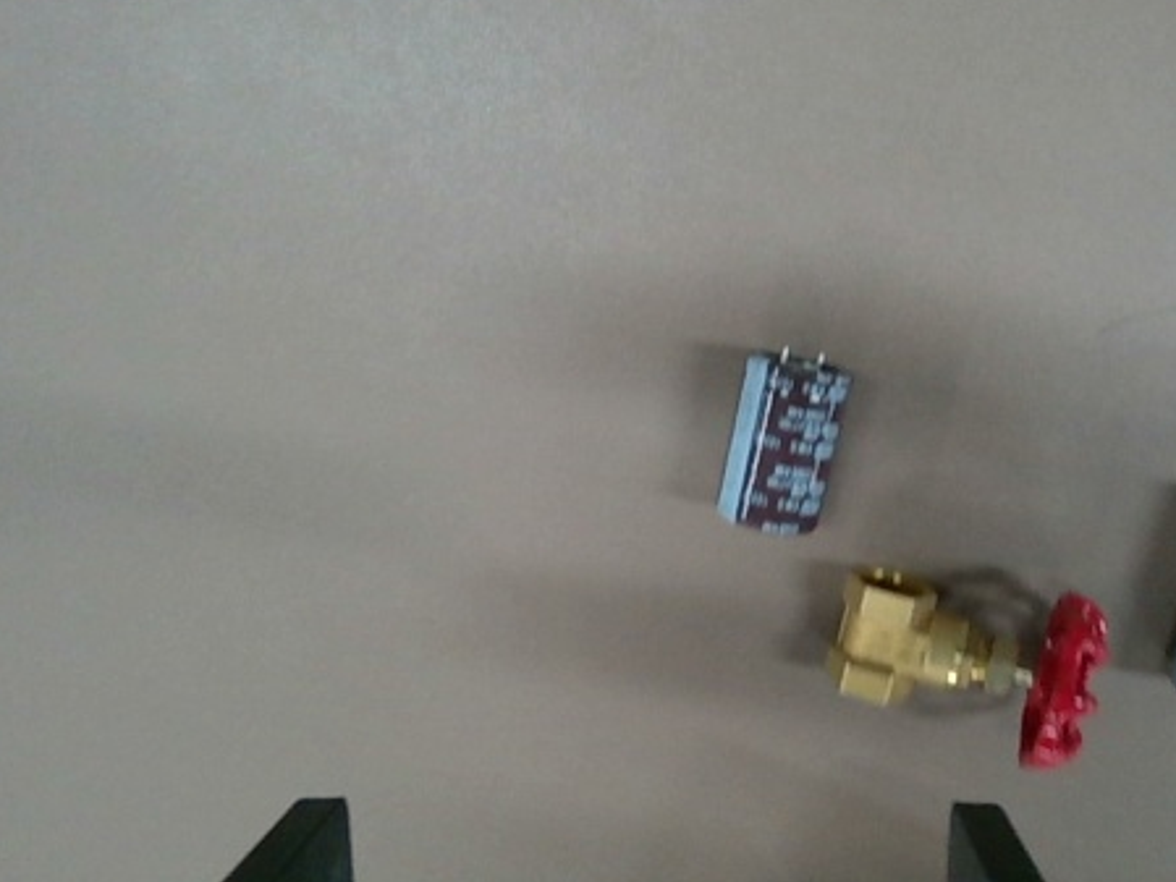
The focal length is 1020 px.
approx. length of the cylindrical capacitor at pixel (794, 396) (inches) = 1.9
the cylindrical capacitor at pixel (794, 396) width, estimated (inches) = 1.1
